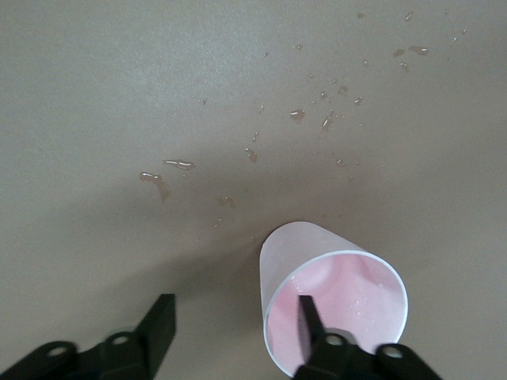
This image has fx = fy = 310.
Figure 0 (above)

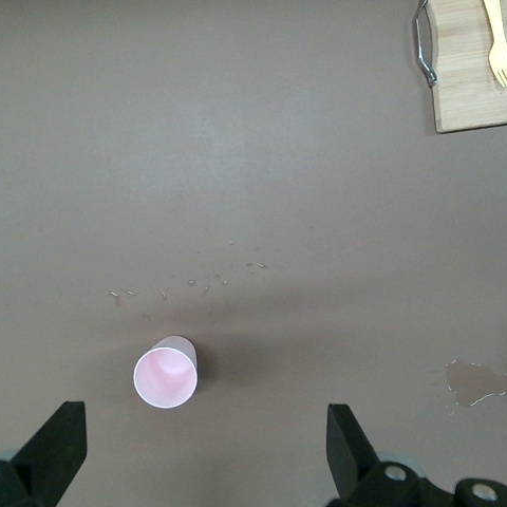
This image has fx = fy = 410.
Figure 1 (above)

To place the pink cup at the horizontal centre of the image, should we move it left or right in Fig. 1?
right
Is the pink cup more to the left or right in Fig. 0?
right
